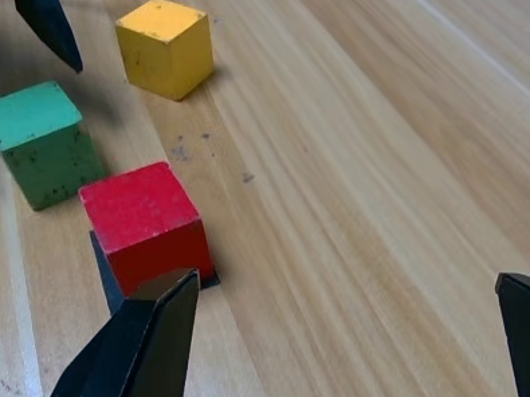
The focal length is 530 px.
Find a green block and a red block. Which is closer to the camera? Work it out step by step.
Green block: at (32, 124), depth ≈ 24.6 cm
Red block: at (145, 220), depth ≈ 21.1 cm
Compare the depths: 21.1 < 24.6
Closer: red block
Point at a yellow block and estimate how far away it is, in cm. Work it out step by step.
Location: (164, 36)
Edge pixels: (122, 55), (211, 43)
Span in the image = sqrt((211 - 122)^2 + (55 - 43)^2) = 90 px
Actual span ≈ 5.4 cm
Depth = focal length * actual span / span in the image = 530 * 5.4 / 90 = 31.8 cm
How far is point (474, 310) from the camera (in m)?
0.231
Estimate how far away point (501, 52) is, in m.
0.354
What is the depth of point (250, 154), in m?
0.293
